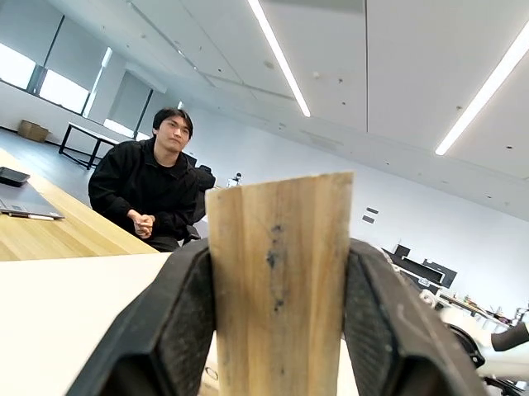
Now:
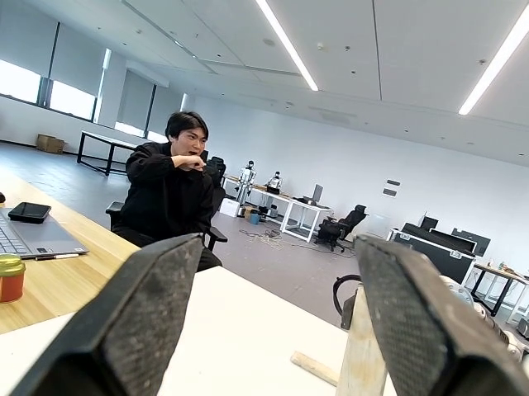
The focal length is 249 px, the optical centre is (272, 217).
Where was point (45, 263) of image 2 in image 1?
[19, 220]
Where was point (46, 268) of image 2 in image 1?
[19, 224]
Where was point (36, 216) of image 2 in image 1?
[14, 179]
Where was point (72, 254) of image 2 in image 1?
[46, 217]
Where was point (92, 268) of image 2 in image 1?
[65, 232]
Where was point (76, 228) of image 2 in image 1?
[53, 198]
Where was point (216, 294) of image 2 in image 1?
hidden
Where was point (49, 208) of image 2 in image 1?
[28, 176]
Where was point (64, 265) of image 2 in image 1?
[37, 224]
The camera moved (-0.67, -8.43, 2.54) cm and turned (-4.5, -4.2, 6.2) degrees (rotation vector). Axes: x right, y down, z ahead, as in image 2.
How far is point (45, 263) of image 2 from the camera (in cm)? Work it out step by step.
In image 1: (19, 220)
Lens distortion: small
Corrected for the turn = (19, 220) rotated by (4.5, 4.2, -6.2) degrees = (55, 225)
Parallax in y = 225 - 263 = -38 px
Pixels from centre = 225 - 217 = 8 px
Depth = (focal length × move down - pixels from centre × move ahead) / parallax = (249 × (-8.43) - 8 × 2.54) / (-38) = (-2099.07 - 20.32) / (-38) = -2119.39 / (-38) = 55.8 cm
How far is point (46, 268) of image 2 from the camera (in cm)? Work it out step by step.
In image 1: (19, 224)
Lens distortion: small
Corrected for the turn = (19, 224) rotated by (4.5, 4.2, -6.2) degrees = (55, 229)
Parallax in y = 229 - 268 = -39 px
Pixels from centre = 229 - 217 = 12 px
Depth = (focal length × move down - pixels from centre × move ahead) / parallax = (249 × (-8.43) - 12 × 2.54) / (-39) = (-2099.07 - 30.48) / (-39) = -2129.55 / (-39) = 54.6 cm
